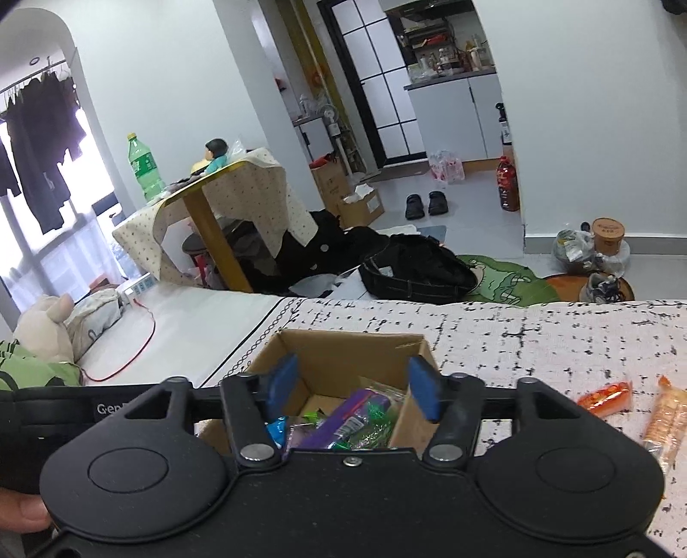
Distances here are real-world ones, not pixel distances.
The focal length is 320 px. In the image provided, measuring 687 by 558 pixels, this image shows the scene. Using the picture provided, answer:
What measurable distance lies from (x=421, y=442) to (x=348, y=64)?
10.730ft

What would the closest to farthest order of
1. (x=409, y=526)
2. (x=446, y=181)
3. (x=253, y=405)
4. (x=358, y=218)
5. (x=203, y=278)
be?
(x=409, y=526) → (x=253, y=405) → (x=203, y=278) → (x=358, y=218) → (x=446, y=181)

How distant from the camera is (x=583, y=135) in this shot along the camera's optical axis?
833 mm

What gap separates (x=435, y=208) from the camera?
5.824 feet

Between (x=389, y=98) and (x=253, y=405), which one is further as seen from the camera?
(x=389, y=98)

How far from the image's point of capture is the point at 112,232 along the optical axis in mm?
736

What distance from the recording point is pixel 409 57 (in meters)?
2.28

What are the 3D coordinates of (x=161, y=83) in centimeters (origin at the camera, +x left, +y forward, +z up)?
(101.8, 122.1, 105.8)

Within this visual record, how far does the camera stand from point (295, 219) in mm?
1066

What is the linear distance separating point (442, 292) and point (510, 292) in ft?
0.90

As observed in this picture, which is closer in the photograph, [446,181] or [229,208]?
[229,208]

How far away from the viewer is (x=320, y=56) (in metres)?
2.59

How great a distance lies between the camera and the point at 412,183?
95.10 inches

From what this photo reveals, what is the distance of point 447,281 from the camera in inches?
40.99

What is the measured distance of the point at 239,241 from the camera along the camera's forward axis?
5.130ft

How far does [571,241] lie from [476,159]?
1.49 meters

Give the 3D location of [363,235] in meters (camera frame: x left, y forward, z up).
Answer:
(-0.049, 1.549, 0.234)

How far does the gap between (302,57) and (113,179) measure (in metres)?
2.29

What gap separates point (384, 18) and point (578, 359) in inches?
122.60

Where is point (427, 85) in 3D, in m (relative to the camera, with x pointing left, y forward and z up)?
(-0.553, 2.007, 1.469)

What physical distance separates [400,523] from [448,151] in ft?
8.11

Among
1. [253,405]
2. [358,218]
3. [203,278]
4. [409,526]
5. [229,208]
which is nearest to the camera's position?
[409,526]

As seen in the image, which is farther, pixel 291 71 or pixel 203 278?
pixel 291 71
